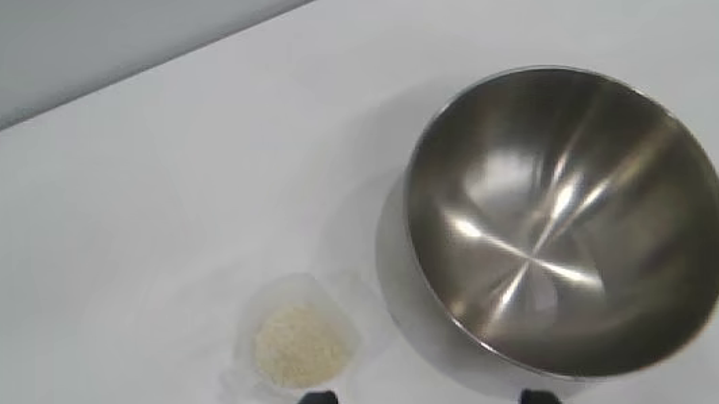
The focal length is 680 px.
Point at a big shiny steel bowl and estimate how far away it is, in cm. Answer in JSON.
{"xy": [572, 230], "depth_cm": 50.7}
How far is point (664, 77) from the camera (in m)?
0.58
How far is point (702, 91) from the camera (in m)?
0.58
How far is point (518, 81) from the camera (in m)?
0.46
